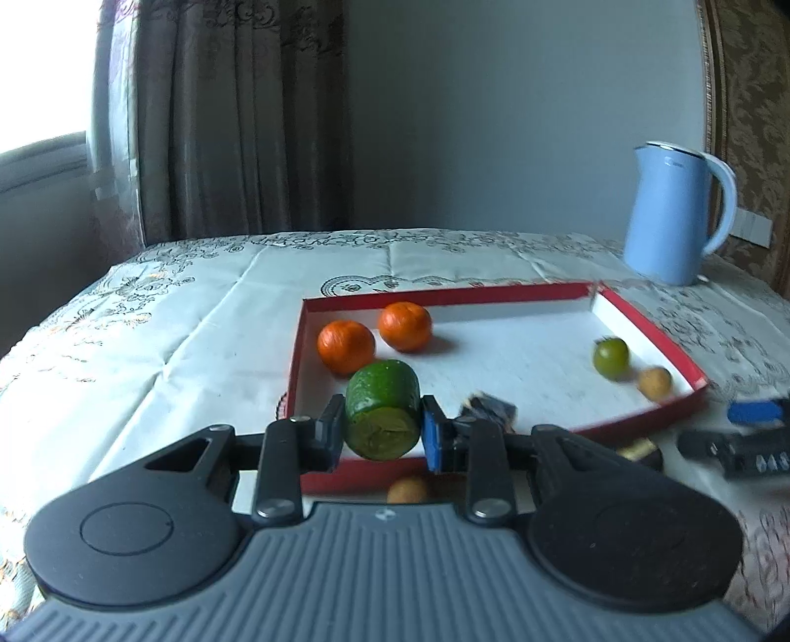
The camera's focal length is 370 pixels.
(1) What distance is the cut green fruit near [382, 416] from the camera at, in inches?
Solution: About 5.1 inches.
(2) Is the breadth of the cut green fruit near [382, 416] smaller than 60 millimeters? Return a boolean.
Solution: true
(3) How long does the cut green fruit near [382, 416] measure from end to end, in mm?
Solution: I'd put the cut green fruit near [382, 416] at 40 millimeters.
